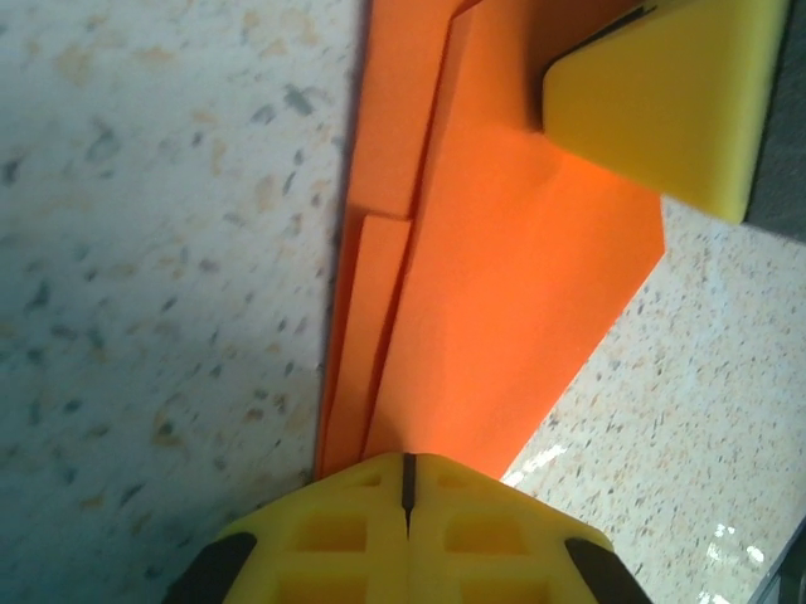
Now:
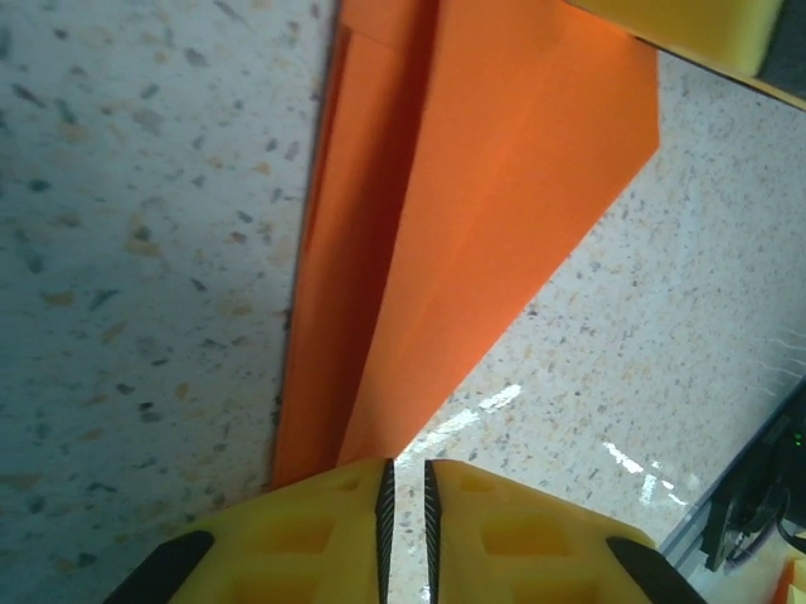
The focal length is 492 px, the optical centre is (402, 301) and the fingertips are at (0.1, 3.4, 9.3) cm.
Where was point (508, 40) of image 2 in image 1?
[505, 181]
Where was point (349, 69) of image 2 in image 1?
[363, 245]
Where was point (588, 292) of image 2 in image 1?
[610, 391]
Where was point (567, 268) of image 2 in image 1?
[585, 373]
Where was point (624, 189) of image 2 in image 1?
[637, 290]
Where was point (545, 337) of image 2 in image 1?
[570, 444]
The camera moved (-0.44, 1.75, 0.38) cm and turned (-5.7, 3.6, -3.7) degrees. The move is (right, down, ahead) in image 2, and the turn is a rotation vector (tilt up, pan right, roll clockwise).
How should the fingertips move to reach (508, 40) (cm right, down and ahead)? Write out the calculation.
Match in image 1: (505, 181)
Lens distortion: small
Without the rotation = (505, 181) rotated by (5.7, -3.6, 3.7) degrees = (485, 136)
Parallax in y = 136 - 40 = 96 px
Pixels from centre = 136 - 301 = -165 px
Depth = (focal length * move down - pixels from centre * move ahead) / parallax = (492 * 1.75 - (-165) * 0.38) / 96 = (861 - (-62.7)) / 96 = 923.7 / 96 = 9.6 cm
Right of the camera = (x - centre x) * depth / focal length = (508 - 402) * 9.6 / 492 = 2.1 cm
Down from the camera = (y - centre y) * depth / focal length = (40 - 301) * 9.6 / 492 = -5.1 cm
From the fingertips = (right, down, depth) - fingertips = (2.1, -5.1, 9.6) - (0.1, 3.4, 9.3) = (2.0, -8.5, 0.3) cm
Would closing now pinch that exact spot? no
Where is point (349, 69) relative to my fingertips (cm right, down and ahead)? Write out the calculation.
Match in image 1: (363, 245)
Lens distortion: small
Without the rotation = (363, 245) rotated by (5.7, -3.6, 3.7) degrees = (336, 191)
Parallax in y = 191 - 69 = 122 px
Pixels from centre = 191 - 301 = -110 px
Depth = (focal length * move down - pixels from centre * move ahead) / parallax = (492 * 1.75 - (-110) * 0.38) / 122 = (861 - (-41.8)) / 122 = 902.8 / 122 = 7.4 cm
Right of the camera = (x - centre x) * depth / focal length = (349 - 402) * 7.4 / 492 = -0.8 cm
Down from the camera = (y - centre y) * depth / focal length = (69 - 301) * 7.4 / 492 = -3.5 cm
From the fingertips = (right, down, depth) - fingertips = (-0.8, -3.5, 7.4) - (0.1, 3.4, 9.3) = (-0.9, -6.9, -1.9) cm
Would closing now pinch that exact spot? no
